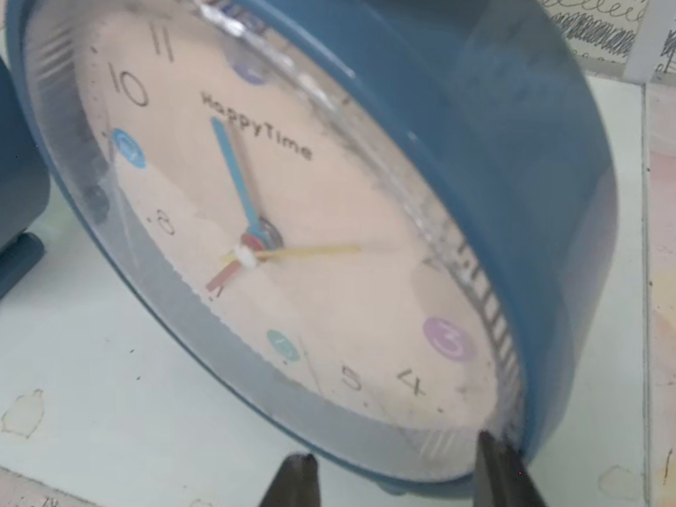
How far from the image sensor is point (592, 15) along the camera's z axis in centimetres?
48.3

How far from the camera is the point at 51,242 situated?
0.21 m

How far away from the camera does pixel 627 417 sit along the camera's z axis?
0.535 feet

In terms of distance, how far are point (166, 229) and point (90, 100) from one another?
0.04 metres

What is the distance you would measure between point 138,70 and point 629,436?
14.7 centimetres

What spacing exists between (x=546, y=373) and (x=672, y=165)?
16.04 inches

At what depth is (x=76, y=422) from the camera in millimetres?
174

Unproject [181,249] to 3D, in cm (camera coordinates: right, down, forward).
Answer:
(-3.8, -0.2, 15.2)

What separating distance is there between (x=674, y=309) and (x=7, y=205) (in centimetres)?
35.7

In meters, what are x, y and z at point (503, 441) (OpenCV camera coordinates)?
(0.027, 0.027, 0.099)

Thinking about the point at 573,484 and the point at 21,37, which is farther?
the point at 573,484

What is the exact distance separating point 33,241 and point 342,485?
4.69 inches

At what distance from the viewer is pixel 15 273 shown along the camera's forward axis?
0.639 ft

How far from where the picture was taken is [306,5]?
7.0 centimetres

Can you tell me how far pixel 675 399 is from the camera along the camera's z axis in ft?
1.08

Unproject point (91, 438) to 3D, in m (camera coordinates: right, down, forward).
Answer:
(-0.063, 0.043, 0.172)

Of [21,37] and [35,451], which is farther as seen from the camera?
[35,451]

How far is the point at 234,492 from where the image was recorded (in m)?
0.16

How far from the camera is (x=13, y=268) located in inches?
7.65
